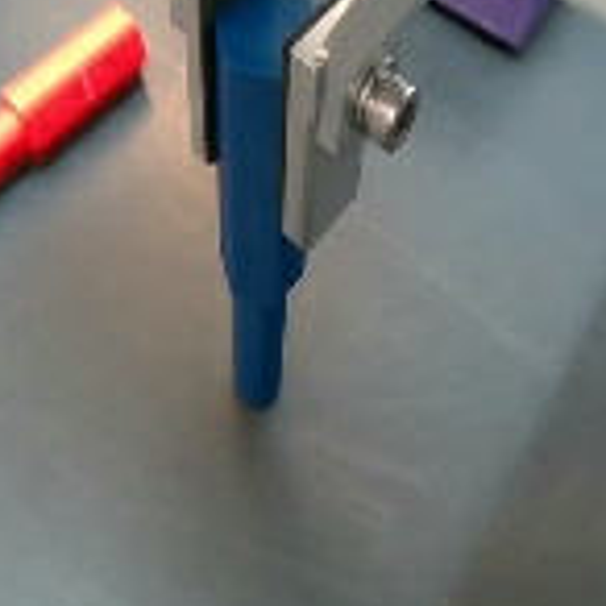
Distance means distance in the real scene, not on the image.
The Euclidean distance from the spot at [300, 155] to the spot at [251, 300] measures 5.3 centimeters.
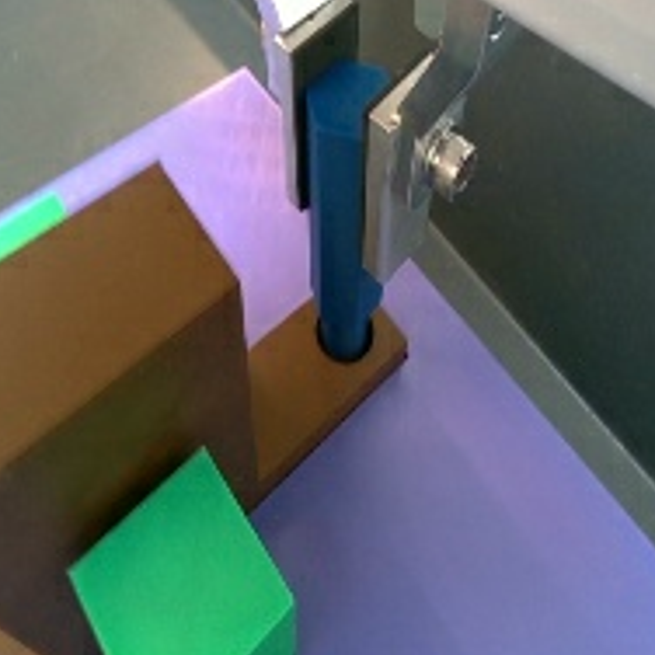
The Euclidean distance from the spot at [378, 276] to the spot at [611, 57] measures 8.9 centimeters.
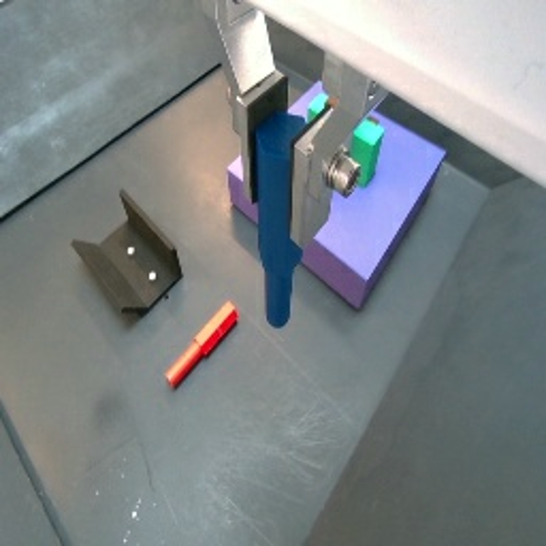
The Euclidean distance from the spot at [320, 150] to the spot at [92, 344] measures 39.7 centimeters.
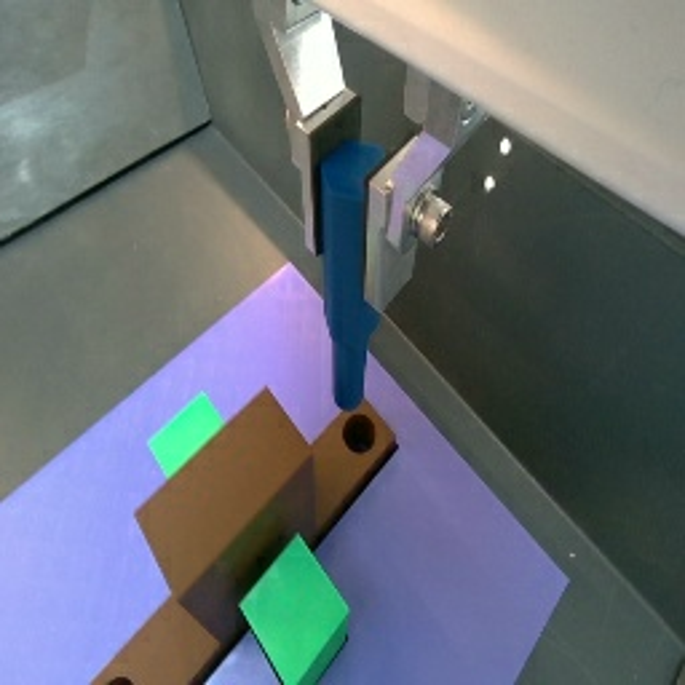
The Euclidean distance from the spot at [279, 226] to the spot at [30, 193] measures 24.0 centimeters.
